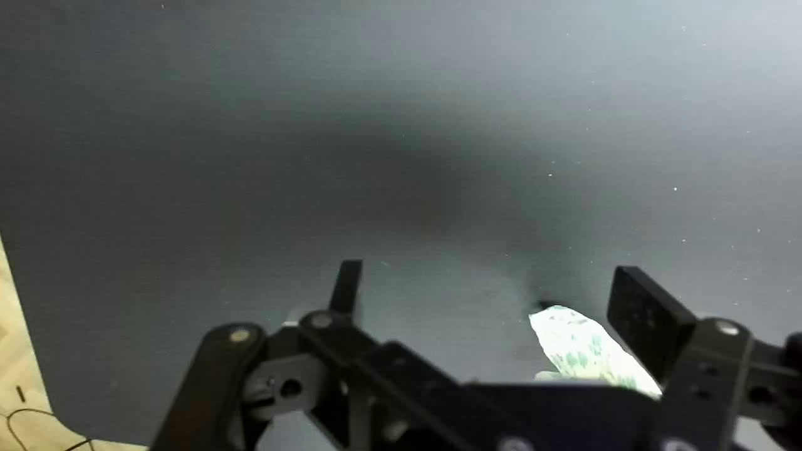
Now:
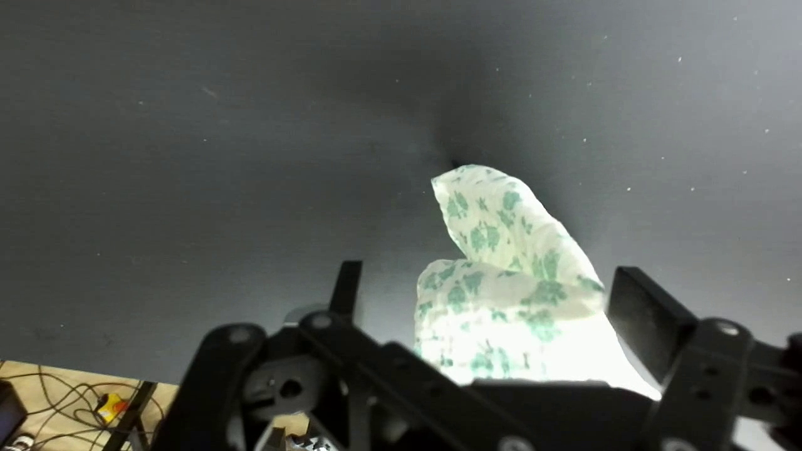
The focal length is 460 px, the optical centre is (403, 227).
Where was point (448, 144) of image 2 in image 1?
[541, 290]
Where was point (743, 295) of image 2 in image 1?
hidden
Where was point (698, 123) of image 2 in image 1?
[705, 274]
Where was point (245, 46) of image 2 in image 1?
[417, 237]
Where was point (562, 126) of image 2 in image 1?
hidden
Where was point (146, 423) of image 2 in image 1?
out of view
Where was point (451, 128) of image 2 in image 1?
[544, 280]
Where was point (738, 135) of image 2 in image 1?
[733, 281]
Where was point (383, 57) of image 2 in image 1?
[503, 241]
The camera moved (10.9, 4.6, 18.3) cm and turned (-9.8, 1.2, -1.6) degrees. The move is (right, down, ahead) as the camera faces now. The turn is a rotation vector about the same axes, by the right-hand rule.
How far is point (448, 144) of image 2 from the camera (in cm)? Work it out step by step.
Same point in image 1: (541, 290)
Lens distortion: small
Corrected for the turn = (541, 290) rotated by (9.8, -1.2, 1.6) degrees = (529, 214)
Disparity in x = 529 - 448 = 81 px
Pixels from centre = 529 - 403 = 126 px
Depth = (focal length × move right - pixels from centre × move ahead) / disparity = (460 × 10.9 - 126 × 18.3) / 81 = (5014 - 2305.8) / 81 = 2708.2 / 81 = 33.4 cm
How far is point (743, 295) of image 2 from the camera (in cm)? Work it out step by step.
Same point in image 1: hidden, so can't triangulate
Estimated depth ≈ 40.7 cm
